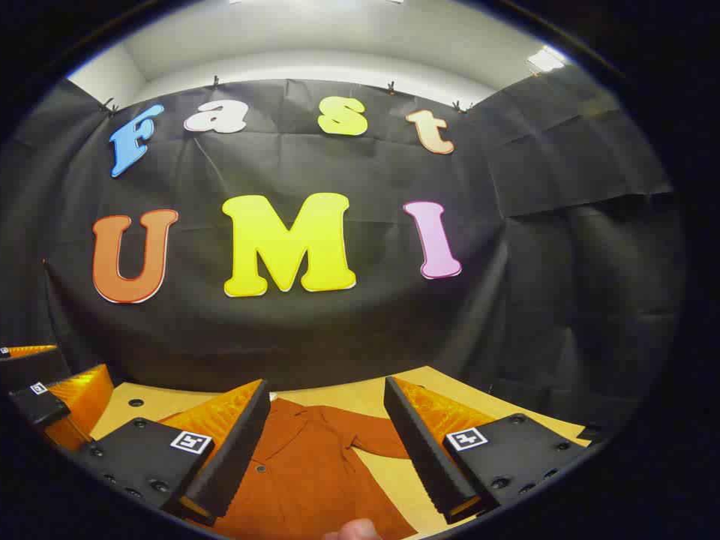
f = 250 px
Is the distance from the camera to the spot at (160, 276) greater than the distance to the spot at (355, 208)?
No.

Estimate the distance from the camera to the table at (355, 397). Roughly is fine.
59 centimetres.

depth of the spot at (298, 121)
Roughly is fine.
66 centimetres.

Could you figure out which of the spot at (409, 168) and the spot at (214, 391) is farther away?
The spot at (409, 168).

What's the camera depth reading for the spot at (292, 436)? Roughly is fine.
38 centimetres.

